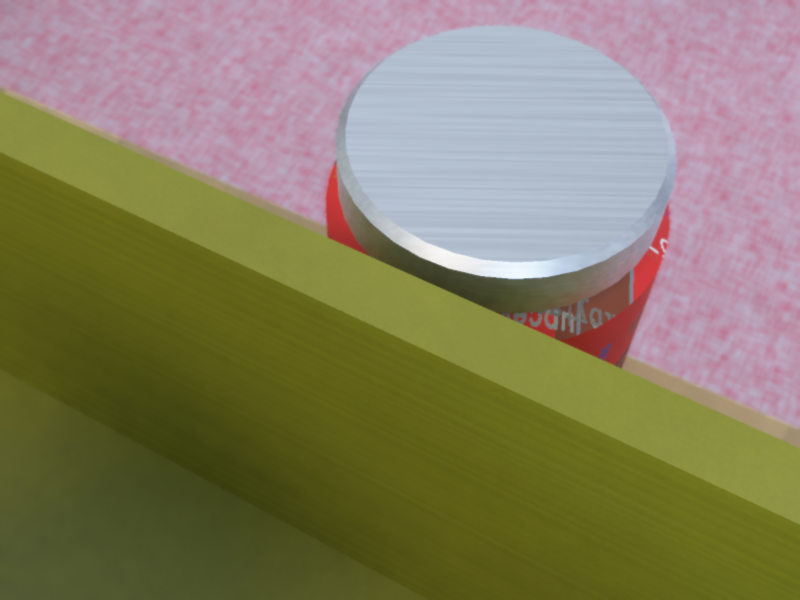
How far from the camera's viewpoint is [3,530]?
0.874 feet

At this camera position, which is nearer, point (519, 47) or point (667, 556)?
point (667, 556)

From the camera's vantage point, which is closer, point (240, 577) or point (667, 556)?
point (667, 556)

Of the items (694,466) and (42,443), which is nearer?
(694,466)

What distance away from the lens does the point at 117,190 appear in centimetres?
18.0

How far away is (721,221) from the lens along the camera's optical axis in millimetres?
1420

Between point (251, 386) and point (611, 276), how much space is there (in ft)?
0.25

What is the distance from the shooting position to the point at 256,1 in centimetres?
167.4

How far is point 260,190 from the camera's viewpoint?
144.3 centimetres

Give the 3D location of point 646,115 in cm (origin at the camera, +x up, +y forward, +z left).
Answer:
(3.6, 19.7, -4.8)

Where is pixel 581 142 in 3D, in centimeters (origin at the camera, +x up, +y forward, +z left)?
(3.0, 19.3, -3.5)

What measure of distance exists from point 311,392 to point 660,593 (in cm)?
7.5

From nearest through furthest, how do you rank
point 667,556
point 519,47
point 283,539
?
point 667,556, point 519,47, point 283,539

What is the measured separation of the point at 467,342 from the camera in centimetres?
16.3

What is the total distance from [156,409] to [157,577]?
45 mm

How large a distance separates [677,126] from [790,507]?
57.16 inches

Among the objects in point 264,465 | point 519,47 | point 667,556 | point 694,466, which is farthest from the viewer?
point 264,465

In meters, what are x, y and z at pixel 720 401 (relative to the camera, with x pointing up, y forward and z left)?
(-0.029, 0.294, -0.093)

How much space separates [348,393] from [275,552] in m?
0.09

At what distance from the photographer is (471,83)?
0.20 metres

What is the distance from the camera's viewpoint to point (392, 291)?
0.17 meters

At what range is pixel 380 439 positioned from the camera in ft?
0.65

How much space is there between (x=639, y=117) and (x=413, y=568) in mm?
120
